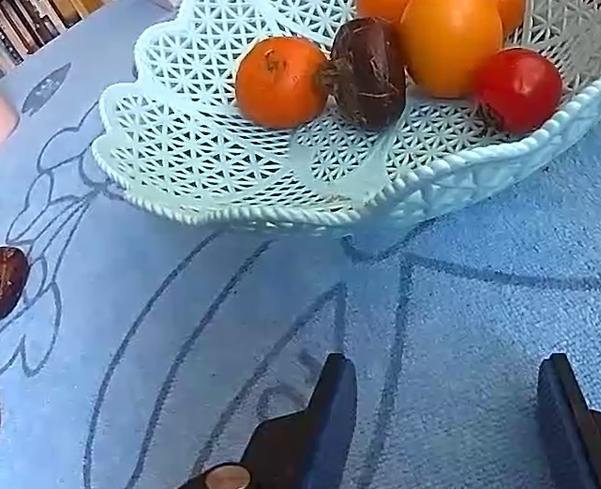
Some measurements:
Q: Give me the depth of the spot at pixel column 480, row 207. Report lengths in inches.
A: I'd say 6.5 inches.
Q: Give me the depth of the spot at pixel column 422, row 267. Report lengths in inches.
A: I'd say 6.4 inches.
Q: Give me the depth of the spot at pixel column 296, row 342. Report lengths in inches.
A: I'd say 6.6 inches.
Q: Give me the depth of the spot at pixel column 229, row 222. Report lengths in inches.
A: I'd say 5.2 inches.
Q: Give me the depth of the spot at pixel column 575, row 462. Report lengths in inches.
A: I'd say 3.1 inches.
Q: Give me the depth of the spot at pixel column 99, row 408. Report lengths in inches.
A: I'd say 7.6 inches.
